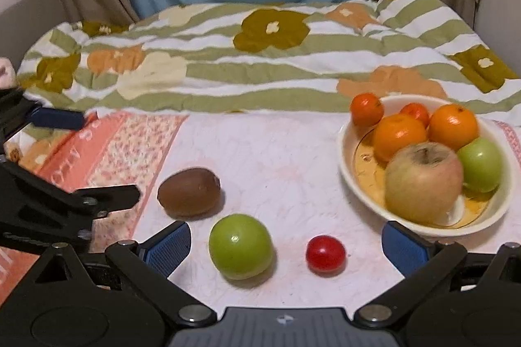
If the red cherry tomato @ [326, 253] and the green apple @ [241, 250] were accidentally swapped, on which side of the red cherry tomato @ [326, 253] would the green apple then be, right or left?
right
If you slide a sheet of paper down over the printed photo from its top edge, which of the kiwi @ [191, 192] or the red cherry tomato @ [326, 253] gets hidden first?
the kiwi
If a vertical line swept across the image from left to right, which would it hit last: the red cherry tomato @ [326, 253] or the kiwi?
the red cherry tomato
